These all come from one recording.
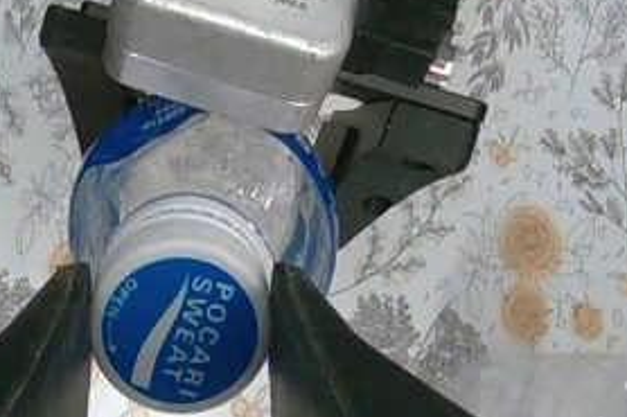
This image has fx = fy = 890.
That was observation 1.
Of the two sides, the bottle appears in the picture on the left.
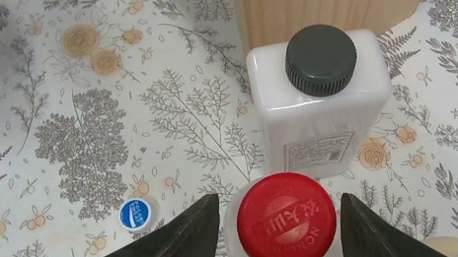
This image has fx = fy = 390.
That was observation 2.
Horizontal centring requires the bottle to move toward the left.
